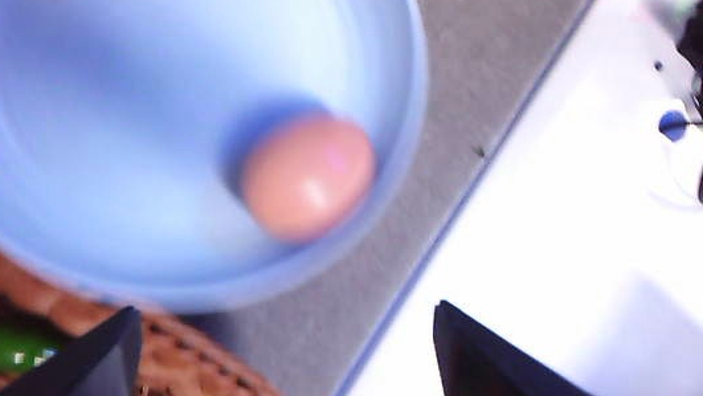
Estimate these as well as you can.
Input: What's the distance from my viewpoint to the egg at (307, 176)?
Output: About 22.2 centimeters from the camera.
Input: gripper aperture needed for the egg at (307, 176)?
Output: Just about 5.6 centimeters.
